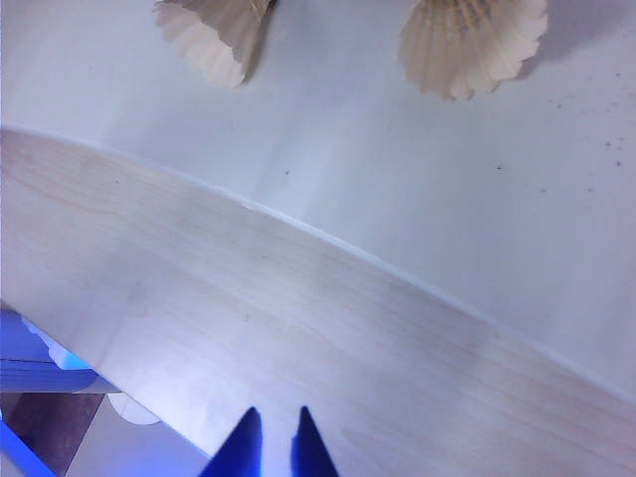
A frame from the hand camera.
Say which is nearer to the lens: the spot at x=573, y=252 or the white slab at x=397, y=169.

The spot at x=573, y=252

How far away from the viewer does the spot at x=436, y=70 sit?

22.6cm

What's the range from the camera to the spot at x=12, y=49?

41.4cm

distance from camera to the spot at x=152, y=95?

31.4cm

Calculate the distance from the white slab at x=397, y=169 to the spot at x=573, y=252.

8.6cm

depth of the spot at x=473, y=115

21.7cm

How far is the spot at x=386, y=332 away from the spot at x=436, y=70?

14.5cm

